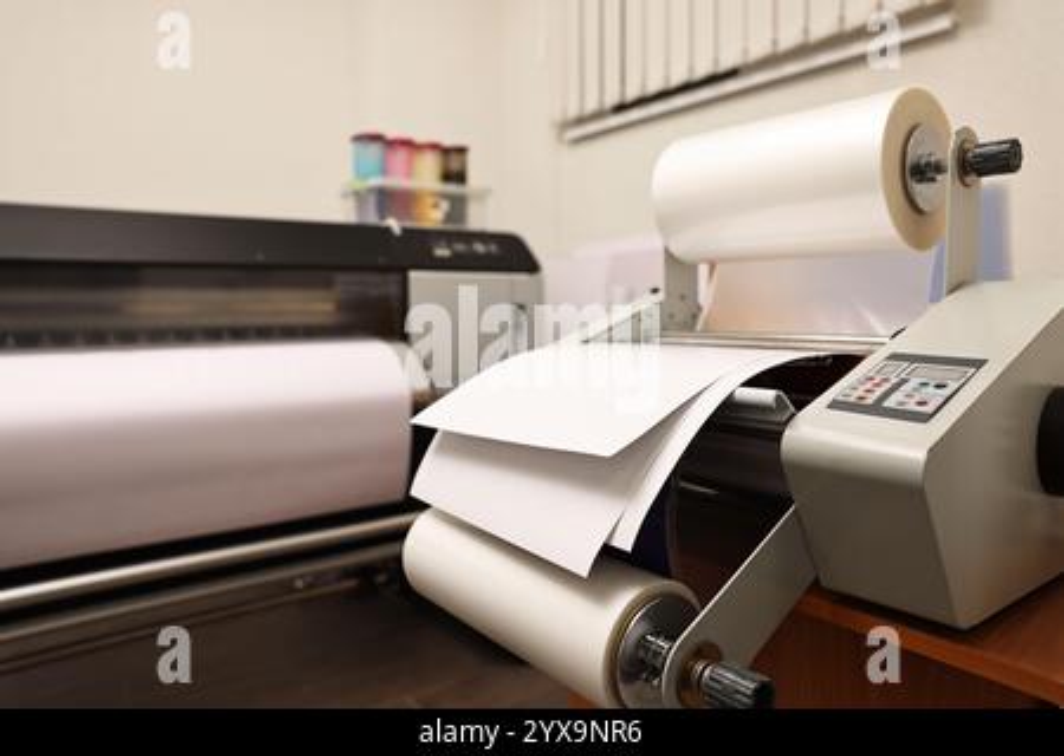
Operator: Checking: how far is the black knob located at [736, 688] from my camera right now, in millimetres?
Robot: 607 millimetres.
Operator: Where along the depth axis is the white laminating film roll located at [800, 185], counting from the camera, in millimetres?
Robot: 869 millimetres.
